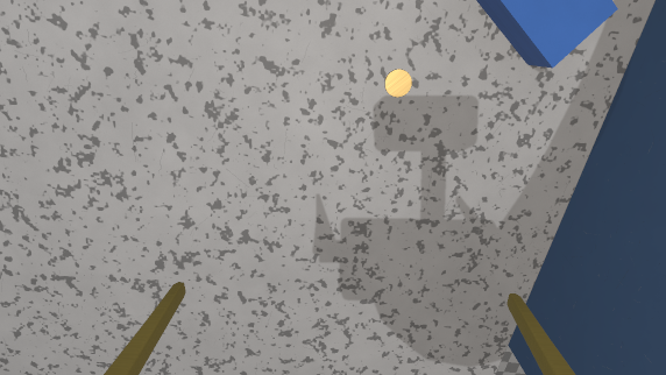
**Quick one: the block @ (544, 14) nearer the lens than the coin @ (398, 83)?**
Yes

**how far away is the point at (640, 246) from the camera in this shot**
63.5 cm

**How much larger is the depth of the point at (192, 332) than that of the point at (26, 32)?**
10.5 cm

**What distance separates the point at (446, 101) from the camera?**
31.1 cm

**Guess how far the point at (176, 332) is from the lens.**
38.7 cm

**Guess how far the point at (417, 254) is from the lens.**
36.3 cm

**What's the range from the camera to the point at (107, 299)?**
37.0 cm

